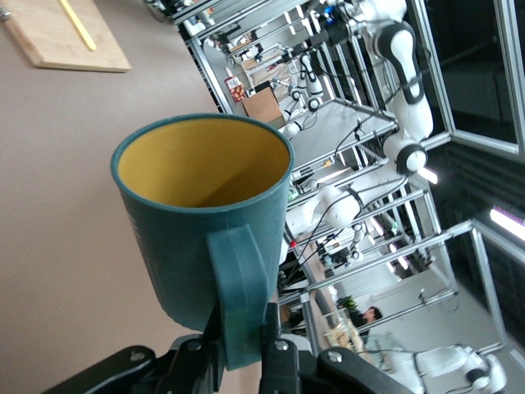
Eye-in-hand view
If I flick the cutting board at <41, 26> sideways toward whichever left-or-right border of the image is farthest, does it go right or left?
right
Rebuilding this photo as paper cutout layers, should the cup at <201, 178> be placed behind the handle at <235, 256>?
yes
